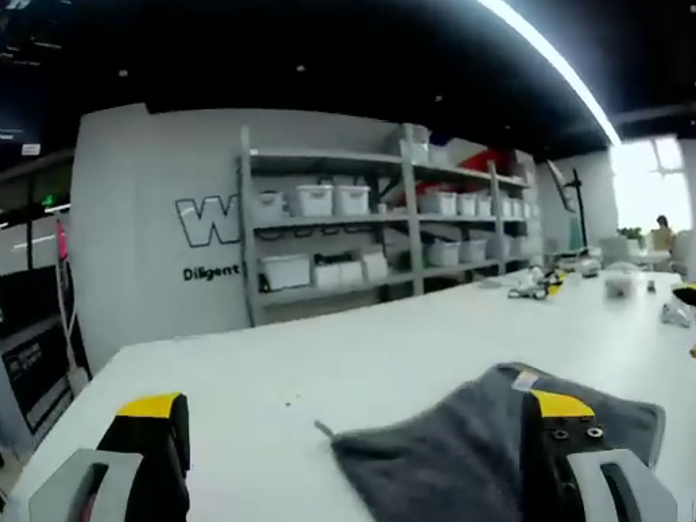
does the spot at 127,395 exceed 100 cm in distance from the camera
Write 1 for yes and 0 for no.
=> 0
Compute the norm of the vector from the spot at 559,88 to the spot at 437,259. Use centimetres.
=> about 304.9 cm
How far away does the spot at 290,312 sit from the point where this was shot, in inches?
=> about 111.9 in
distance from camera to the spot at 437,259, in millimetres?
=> about 3478 mm
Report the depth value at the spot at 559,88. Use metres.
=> about 2.520 m
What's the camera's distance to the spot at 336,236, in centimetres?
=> about 323.7 cm
